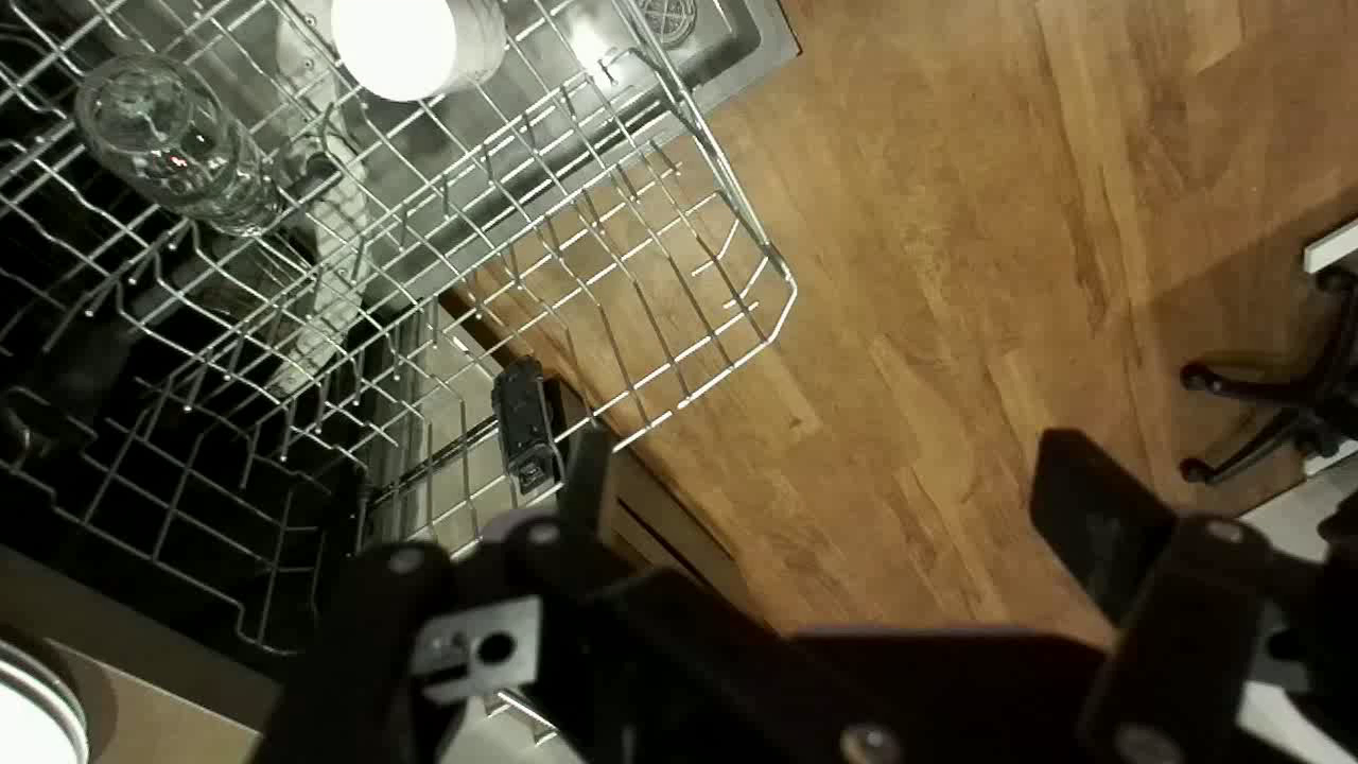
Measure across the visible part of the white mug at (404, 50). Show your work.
Physical span ≈ 11.3 cm
Endpoints: (338, 50), (504, 50)
Apparent span = 504 − 338 = 166 px
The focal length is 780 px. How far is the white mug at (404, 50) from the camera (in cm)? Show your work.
Distance = focal length × physical span / apparent span = 780 × 11.3 / 166 = 53.1 cm
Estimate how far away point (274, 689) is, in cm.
52.6
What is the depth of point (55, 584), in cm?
43.5
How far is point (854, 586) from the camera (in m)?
2.119
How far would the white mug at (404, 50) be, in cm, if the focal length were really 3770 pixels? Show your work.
Distance = focal length × physical span / apparent span = 3770 × 11.3 / 166 = 256.6 cm
